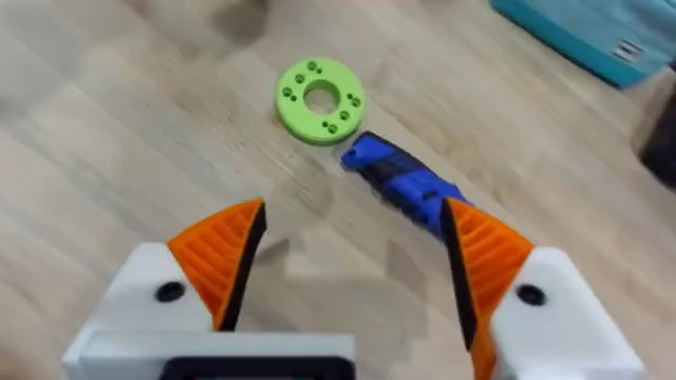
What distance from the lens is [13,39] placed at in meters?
0.355

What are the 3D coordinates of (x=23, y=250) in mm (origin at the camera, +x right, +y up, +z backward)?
(-272, -57, -329)

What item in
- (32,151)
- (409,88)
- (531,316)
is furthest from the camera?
(409,88)

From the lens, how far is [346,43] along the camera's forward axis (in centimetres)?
42.2

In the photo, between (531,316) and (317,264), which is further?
(317,264)

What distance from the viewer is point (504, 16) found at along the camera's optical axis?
18.59 inches

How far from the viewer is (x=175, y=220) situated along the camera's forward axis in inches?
14.03

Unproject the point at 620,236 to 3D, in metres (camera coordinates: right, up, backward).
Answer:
(0.321, -0.061, -0.445)

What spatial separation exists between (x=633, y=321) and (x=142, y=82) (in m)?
0.575

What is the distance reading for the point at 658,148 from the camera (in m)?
0.447

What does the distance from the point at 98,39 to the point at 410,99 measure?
317 millimetres

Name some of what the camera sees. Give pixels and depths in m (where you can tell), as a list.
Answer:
- screwdriver (407, 189): 0.362 m
- green ring-shaped disc (320, 99)

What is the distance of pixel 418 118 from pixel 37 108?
1.206 feet

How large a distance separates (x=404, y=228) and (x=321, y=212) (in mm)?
87

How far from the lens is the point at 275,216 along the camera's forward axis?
374 mm

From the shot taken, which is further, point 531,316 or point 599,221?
point 599,221

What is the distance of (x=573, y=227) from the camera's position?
1.429 ft

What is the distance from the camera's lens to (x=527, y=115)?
1.483 ft
